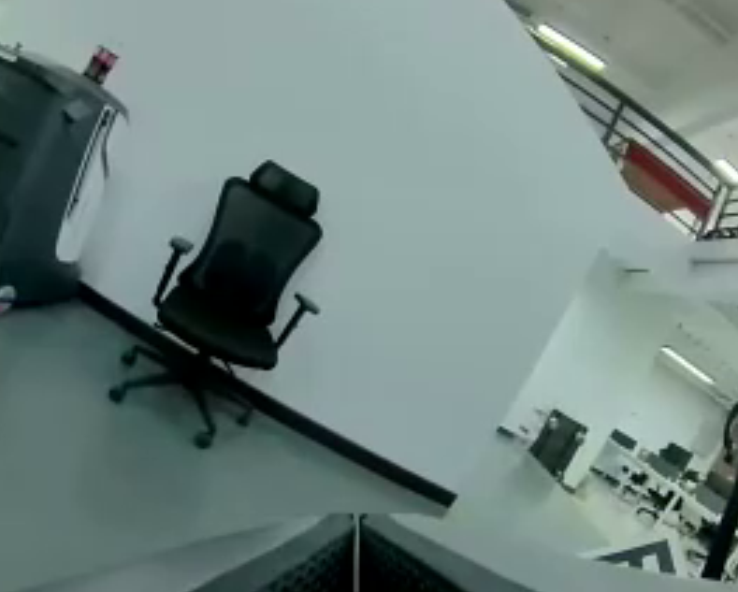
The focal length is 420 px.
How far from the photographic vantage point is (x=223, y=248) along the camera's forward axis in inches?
75.46

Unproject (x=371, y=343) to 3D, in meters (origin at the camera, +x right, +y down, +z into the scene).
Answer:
(0.016, 0.246, 2.167)

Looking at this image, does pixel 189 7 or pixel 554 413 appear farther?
pixel 554 413

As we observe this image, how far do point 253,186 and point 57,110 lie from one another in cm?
92.5

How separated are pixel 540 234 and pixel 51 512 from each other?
7.720 feet

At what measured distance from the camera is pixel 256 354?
1628 mm

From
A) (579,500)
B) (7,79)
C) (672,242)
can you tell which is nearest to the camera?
(7,79)

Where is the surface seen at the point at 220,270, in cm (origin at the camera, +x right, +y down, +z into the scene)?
(-69.7, -12.2, 191.8)

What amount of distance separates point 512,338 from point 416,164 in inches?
41.03

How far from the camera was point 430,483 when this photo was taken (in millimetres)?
2251

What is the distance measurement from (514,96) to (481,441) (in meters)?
1.88

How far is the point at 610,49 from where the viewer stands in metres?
5.60

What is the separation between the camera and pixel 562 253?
7.202 feet

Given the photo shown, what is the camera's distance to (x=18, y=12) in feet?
6.04

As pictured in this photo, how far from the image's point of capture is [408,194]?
6.909 ft

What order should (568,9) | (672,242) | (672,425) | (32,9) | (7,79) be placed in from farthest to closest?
(672,425), (568,9), (672,242), (32,9), (7,79)

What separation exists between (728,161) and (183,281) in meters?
7.17

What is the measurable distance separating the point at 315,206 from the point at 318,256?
25.2 centimetres

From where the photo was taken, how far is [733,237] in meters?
3.31

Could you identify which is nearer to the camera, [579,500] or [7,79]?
[7,79]

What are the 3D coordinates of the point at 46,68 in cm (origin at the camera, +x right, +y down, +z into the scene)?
(-125.0, -90.8, 129.6)

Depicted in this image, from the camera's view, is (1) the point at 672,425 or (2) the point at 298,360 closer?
(2) the point at 298,360

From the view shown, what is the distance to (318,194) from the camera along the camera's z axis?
6.799ft
